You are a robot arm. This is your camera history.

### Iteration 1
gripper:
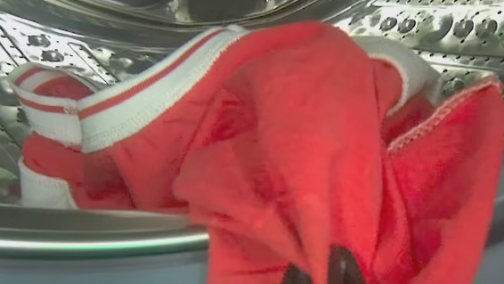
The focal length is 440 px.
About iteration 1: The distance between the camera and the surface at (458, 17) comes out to 12.0 inches.
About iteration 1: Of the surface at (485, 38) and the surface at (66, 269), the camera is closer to the surface at (66, 269).

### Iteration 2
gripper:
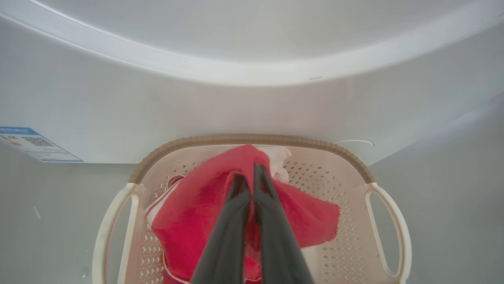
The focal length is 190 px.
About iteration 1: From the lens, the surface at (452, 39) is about 11.9 inches away.
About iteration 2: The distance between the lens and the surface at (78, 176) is 12.7 inches.
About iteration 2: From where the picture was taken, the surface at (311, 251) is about 12.0 inches away.
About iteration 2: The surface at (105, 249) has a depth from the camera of 6.8 inches.
